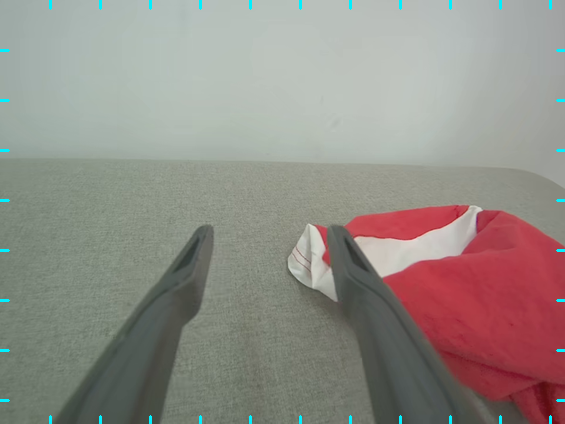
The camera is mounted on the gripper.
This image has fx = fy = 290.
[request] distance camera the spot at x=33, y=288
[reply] 0.169m from the camera.
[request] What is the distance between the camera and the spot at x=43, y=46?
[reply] 0.329m or so.
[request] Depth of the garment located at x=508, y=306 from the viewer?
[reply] Approximately 0.159m.
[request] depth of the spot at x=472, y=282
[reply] Looks like 0.171m.
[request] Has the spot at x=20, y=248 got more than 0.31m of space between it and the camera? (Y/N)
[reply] N
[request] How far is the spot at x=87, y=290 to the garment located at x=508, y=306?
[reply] I'd say 0.246m.
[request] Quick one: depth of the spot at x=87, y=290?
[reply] I'd estimate 0.175m.
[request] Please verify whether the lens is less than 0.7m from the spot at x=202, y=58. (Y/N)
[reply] Y
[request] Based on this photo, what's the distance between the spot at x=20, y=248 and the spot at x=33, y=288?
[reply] The distance is about 0.041m.
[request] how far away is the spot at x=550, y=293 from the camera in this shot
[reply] The spot at x=550, y=293 sits about 0.159m away.
